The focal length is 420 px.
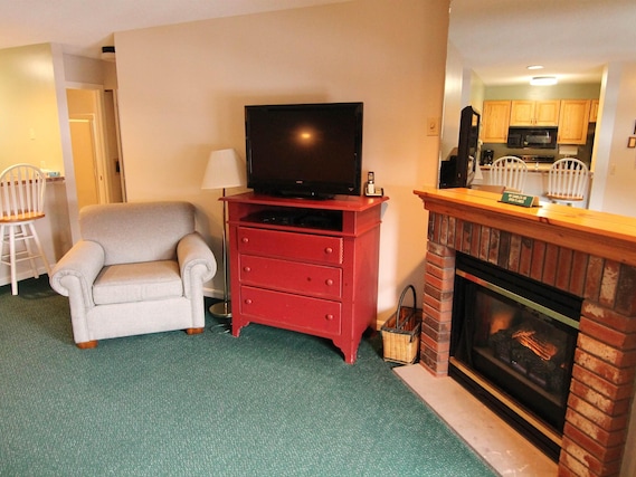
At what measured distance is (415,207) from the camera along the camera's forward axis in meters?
2.79

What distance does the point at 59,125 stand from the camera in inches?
168

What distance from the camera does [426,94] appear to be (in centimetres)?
260

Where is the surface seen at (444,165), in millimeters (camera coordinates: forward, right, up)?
(2486, 742, 427)

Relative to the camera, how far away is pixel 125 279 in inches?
109

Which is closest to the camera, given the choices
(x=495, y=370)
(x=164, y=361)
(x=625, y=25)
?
(x=625, y=25)

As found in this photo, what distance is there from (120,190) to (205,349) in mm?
3597

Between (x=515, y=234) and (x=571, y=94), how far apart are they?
2.09ft

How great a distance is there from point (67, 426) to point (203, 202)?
1.97 meters

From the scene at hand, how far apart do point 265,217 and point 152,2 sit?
1.61 m

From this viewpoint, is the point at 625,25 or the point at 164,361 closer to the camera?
the point at 625,25

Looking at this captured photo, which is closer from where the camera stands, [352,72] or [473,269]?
[473,269]

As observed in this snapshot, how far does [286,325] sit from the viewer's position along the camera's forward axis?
277 cm

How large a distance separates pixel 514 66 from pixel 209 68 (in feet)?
7.23

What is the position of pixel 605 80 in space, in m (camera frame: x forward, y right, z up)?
(1.71, 1.16, 0.64)

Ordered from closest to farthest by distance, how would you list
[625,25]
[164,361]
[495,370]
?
1. [625,25]
2. [495,370]
3. [164,361]

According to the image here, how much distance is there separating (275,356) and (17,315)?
2.17 m

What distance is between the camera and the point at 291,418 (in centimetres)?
210

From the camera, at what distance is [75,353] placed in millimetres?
2712

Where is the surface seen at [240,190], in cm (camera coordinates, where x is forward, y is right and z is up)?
(339, -62, 39)

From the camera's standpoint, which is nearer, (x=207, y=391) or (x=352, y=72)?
(x=207, y=391)

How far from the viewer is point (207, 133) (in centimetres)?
338

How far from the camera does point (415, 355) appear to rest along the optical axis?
2.61 metres
